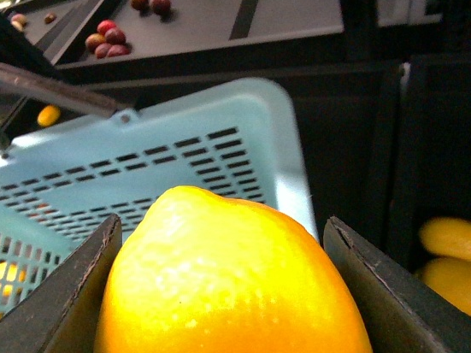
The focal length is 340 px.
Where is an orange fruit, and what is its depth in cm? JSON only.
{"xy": [217, 273], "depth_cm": 6.8}
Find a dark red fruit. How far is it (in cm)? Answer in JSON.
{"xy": [114, 36], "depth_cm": 121.4}
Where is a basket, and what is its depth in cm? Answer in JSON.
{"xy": [29, 203], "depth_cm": 38.9}
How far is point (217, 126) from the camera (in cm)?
26.6
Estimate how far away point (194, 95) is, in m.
0.264
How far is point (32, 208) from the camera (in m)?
0.398
